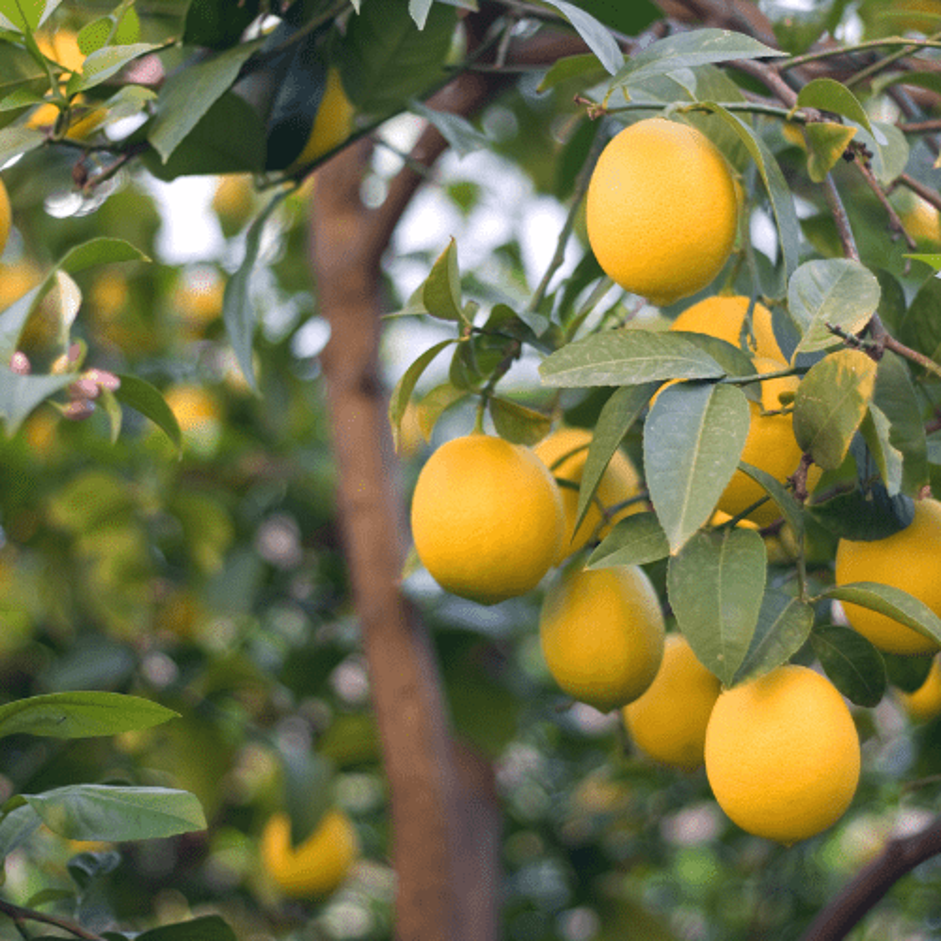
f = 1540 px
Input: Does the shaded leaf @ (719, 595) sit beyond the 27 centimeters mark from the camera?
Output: yes
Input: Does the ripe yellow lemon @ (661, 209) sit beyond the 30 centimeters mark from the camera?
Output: yes
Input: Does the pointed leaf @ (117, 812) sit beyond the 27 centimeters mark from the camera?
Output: yes
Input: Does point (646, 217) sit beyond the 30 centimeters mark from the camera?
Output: yes
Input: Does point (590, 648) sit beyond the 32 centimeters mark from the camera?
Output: yes
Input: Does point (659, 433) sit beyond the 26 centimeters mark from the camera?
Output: yes
